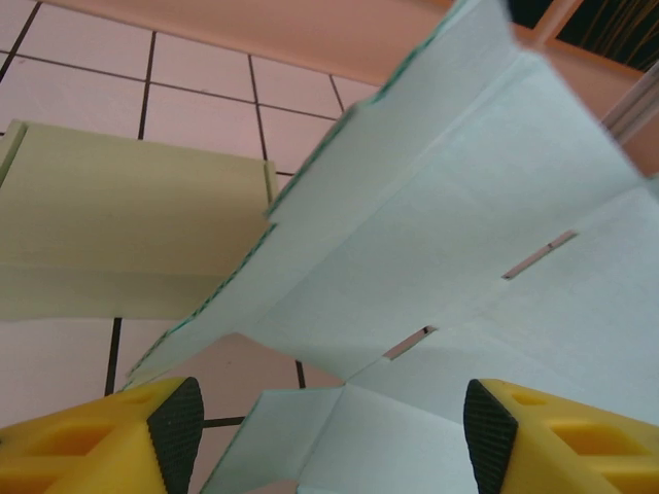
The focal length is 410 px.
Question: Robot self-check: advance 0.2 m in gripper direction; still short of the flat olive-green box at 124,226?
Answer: Nope

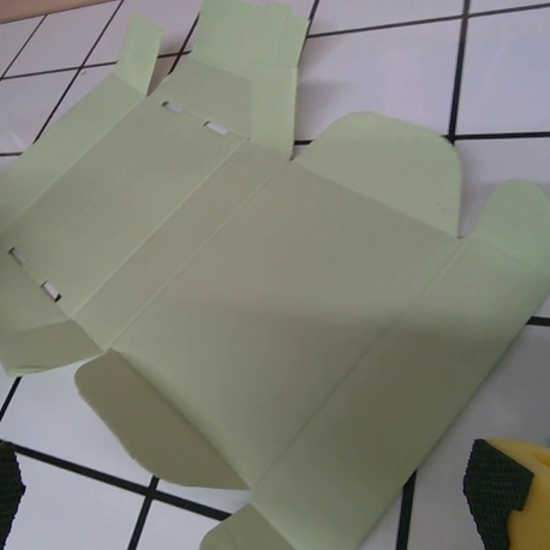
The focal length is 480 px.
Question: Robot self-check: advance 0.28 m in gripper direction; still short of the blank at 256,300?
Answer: Nope

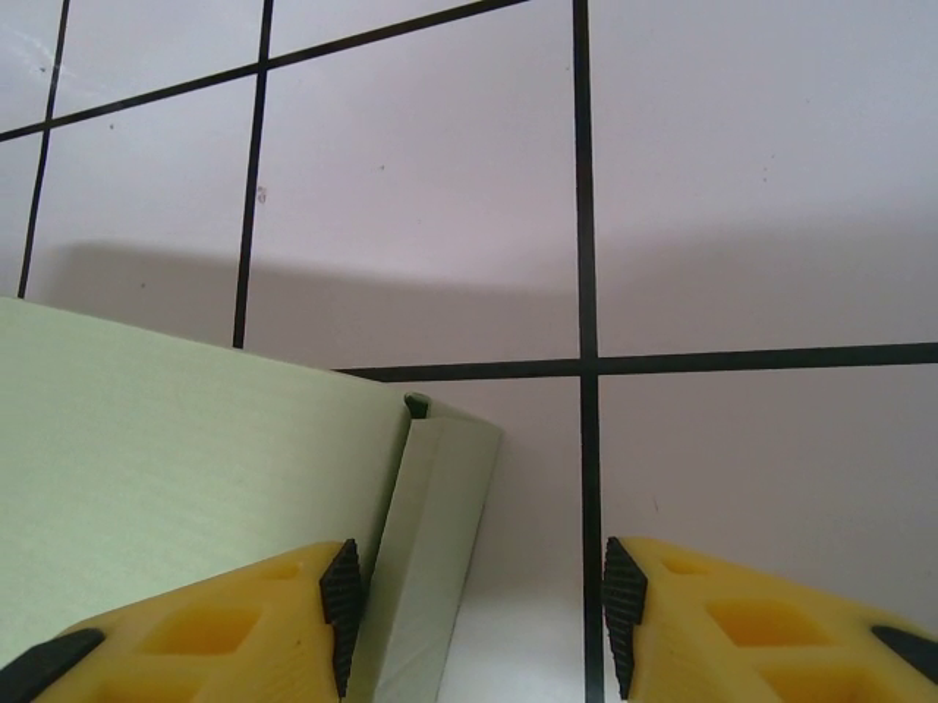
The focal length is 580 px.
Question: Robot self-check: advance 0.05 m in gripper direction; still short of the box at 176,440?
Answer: Nope

